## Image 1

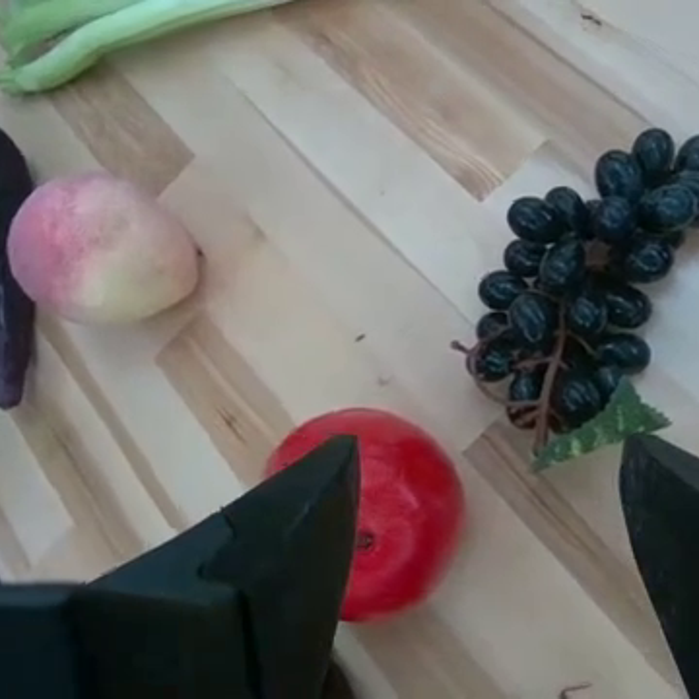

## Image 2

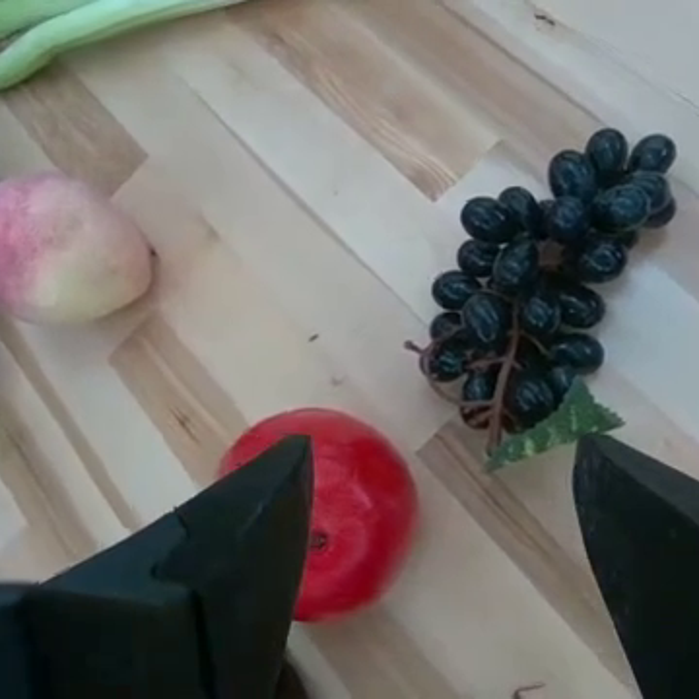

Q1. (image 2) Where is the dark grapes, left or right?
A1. Right

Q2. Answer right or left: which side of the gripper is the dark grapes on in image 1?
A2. Right

